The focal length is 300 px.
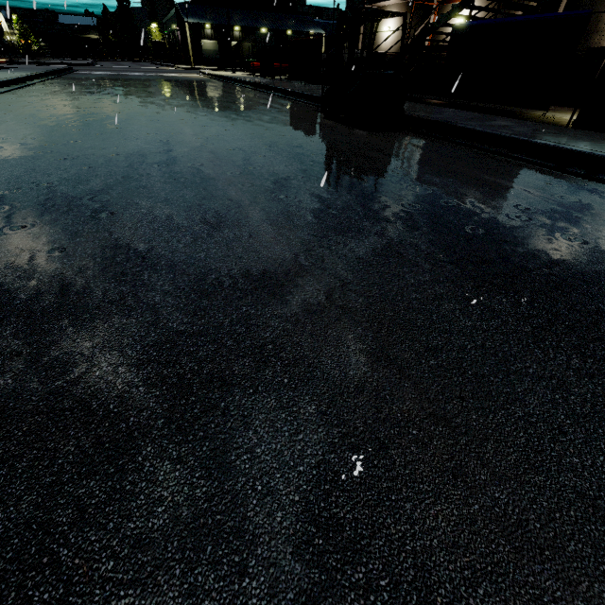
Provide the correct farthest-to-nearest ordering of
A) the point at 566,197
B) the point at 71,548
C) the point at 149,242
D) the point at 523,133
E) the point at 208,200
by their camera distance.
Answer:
the point at 523,133 → the point at 566,197 → the point at 208,200 → the point at 149,242 → the point at 71,548

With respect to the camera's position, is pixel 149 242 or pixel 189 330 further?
pixel 149 242

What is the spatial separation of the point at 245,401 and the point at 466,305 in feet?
5.20

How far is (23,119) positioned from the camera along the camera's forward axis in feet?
23.1

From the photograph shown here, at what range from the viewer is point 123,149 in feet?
16.8

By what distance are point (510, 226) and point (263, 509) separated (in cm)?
346

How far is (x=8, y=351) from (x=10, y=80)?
1886 centimetres

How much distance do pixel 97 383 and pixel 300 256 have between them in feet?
5.30

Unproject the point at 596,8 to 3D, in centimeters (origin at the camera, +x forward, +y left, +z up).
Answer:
(1232, -1199, 1199)

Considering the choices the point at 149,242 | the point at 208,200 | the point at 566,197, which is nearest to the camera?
the point at 149,242

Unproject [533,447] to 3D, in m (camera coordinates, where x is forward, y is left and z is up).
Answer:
(1.29, -0.99, -0.62)

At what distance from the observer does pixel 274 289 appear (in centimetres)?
212

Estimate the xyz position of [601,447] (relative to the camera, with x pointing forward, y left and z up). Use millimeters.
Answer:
(1303, -1288, -625)

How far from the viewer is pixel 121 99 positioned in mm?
10922

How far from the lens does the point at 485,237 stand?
2.91m

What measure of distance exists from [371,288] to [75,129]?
754 centimetres

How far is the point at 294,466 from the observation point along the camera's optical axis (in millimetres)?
1197

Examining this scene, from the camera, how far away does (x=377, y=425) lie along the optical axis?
52.9 inches

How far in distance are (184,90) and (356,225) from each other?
55.4 feet

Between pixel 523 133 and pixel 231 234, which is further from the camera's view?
pixel 523 133

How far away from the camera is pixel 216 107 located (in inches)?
400

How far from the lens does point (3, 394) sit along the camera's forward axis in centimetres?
140

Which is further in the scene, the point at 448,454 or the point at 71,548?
the point at 448,454
